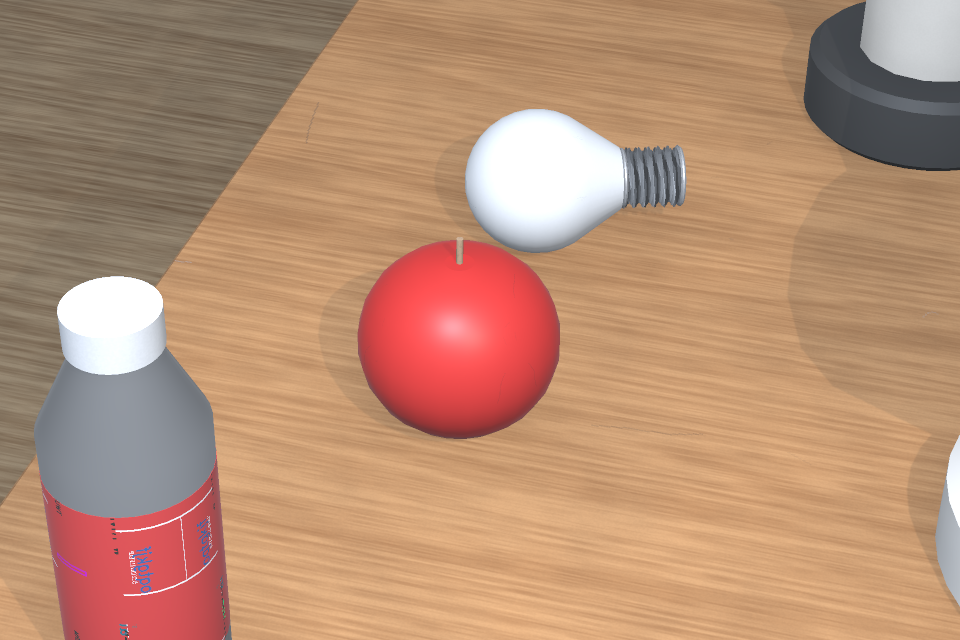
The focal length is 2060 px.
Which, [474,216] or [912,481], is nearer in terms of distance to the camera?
[912,481]

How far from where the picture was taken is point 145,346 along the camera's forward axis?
1.920ft

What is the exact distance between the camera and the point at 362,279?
33.29 inches

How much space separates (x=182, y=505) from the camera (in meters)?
0.609

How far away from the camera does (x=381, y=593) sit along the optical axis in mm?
698

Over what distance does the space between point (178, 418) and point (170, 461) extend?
0.013 meters

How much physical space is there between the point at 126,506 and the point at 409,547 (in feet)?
0.468

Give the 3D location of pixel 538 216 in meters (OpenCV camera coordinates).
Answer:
(0.023, -0.041, 0.827)

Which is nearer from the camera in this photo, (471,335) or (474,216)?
(471,335)

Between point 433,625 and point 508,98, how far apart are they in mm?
347

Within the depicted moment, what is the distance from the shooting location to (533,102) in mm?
962

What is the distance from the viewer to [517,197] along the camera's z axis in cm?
82.5

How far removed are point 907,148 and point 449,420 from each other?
28.7 centimetres

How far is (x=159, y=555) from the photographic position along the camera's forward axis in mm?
614

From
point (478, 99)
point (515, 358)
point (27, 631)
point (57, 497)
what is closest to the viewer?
point (57, 497)

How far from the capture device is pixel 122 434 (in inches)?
23.29

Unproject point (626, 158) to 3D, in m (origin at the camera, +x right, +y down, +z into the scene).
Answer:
(0.060, -0.066, 0.845)

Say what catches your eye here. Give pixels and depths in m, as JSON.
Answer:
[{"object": "bulb", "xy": [561, 180], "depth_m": 0.824}]
